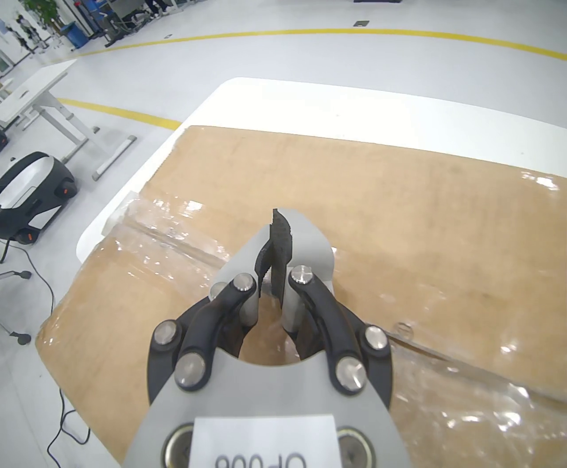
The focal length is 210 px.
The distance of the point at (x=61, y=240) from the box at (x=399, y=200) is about 1.997 metres.
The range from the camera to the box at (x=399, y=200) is 0.124 metres.
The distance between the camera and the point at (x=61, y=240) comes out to 1.411 metres.
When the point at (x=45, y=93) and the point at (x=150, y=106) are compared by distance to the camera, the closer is the point at (x=45, y=93).
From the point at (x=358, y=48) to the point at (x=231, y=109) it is 1.709 metres.
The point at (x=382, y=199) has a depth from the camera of 0.127 metres.
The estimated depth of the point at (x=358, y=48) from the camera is 1.542 metres.
